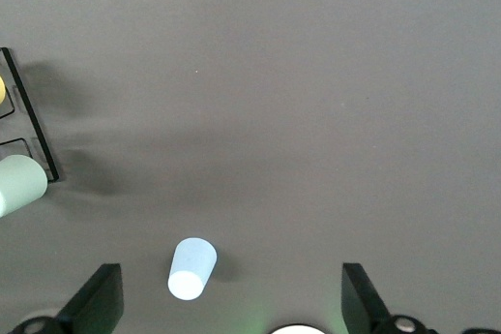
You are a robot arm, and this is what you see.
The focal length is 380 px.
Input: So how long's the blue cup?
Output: around 4.4 inches
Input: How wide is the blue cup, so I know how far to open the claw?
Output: around 2.6 inches
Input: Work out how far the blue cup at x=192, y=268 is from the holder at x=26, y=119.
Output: around 14.3 inches
